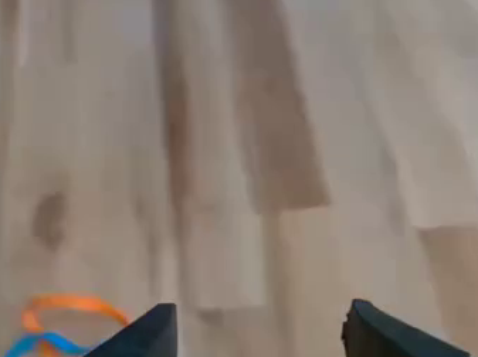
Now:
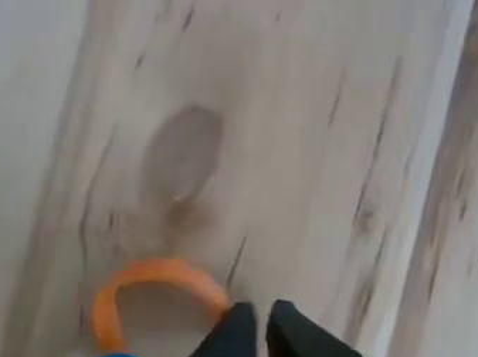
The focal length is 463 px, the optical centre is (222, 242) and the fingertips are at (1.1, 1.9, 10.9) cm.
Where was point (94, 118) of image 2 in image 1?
[3, 220]
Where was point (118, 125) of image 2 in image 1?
[14, 221]
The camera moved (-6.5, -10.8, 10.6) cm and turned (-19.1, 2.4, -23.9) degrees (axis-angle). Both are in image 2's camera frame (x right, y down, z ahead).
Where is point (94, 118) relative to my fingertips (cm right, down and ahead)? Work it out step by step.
In image 1: (3, 220)
Lens distortion: small
With the camera's turn undone = (3, 220) rotated by (19.1, -2.4, 23.9) degrees = (19, -49)
Shift in y = -49 - 118 = -167 px
Pixels from centre = -49 - 242 = -291 px
Depth = (focal length * move down - pixels from centre * move ahead) / shift = (463 * (-10.8) - (-291) * 10.6) / (-167) = (-5000.4 - (-3084.6)) / (-167) = -1915.8 / (-167) = 11.5 cm
Right of the camera = (x - centre x) * depth / focal length = (94 - 222) * 11.5 / 463 = -3.2 cm
Down from the camera = (y - centre y) * depth / focal length = (118 - 242) * 11.5 / 463 = -3.1 cm
Offset = (right, down, depth) - fingertips = (-3.2, -3.1, 11.5) - (1.1, 1.9, 10.9) = (-4.3, -5.0, 0.6) cm
Between the fingers? no
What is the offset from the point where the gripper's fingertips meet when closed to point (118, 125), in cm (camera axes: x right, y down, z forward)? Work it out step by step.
In image 1: (14, 221)
Lens distortion: small
With the camera's turn undone = (14, 221) rotated by (19.1, -2.4, 23.9) degrees = (31, -42)
Shift in y = -42 - 125 = -167 px
Pixels from centre = -42 - 242 = -284 px
Depth = (focal length * move down - pixels from centre * move ahead) / shift = (463 * (-10.8) - (-284) * 10.6) / (-167) = (-5000.4 - (-3010.4)) / (-167) = -1990 / (-167) = 11.9 cm
Right of the camera = (x - centre x) * depth / focal length = (118 - 222) * 11.9 / 463 = -2.7 cm
Down from the camera = (y - centre y) * depth / focal length = (125 - 242) * 11.9 / 463 = -3.0 cm
Offset = (right, down, depth) - fingertips = (-2.7, -3.0, 11.9) - (1.1, 1.9, 10.9) = (-3.8, -4.9, 1.0) cm
Between the fingers? no
